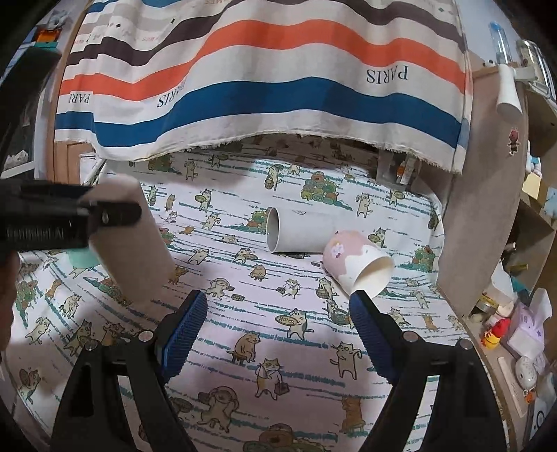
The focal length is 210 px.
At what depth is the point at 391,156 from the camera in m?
0.376

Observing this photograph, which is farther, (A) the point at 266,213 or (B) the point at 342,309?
(A) the point at 266,213

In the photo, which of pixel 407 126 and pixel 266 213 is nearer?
pixel 407 126

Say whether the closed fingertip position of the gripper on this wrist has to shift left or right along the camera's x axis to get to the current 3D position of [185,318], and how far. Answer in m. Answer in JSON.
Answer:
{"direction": "left", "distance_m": 0.043}

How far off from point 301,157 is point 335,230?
0.702ft

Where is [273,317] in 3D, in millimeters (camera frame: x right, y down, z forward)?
(-6, 98, 242)

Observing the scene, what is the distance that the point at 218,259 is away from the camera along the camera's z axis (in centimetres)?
33.7

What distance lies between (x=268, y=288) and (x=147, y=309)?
6.48 inches

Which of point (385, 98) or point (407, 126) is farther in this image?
point (385, 98)

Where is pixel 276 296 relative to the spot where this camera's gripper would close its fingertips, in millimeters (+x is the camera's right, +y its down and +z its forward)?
(-4, 46, 150)

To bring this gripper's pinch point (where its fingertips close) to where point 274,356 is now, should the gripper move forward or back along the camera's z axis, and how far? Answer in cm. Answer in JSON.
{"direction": "forward", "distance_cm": 6.0}

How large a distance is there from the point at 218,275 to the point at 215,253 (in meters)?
0.066

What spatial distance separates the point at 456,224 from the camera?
0.338 meters

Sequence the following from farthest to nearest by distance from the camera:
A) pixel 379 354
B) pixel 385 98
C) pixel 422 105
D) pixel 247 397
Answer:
pixel 385 98 > pixel 422 105 > pixel 247 397 > pixel 379 354

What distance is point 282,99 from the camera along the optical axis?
34.3 cm

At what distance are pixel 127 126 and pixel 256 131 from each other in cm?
34.1

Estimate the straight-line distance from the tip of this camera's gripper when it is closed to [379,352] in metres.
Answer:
0.071

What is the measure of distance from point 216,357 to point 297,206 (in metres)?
0.338

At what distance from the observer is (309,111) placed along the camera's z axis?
1.052 feet

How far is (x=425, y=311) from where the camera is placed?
0.920ft

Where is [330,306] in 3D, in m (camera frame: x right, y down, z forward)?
(0.071, 0.098, 0.276)

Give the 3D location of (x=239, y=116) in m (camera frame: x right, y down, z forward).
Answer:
(-0.070, -0.209, 0.330)

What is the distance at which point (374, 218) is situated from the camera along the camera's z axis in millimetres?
423

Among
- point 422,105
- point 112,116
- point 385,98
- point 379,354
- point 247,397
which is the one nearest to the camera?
point 379,354

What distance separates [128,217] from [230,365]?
0.512 feet

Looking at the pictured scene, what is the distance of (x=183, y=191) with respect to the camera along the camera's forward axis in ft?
1.521

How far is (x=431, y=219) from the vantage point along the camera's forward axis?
41.0 centimetres
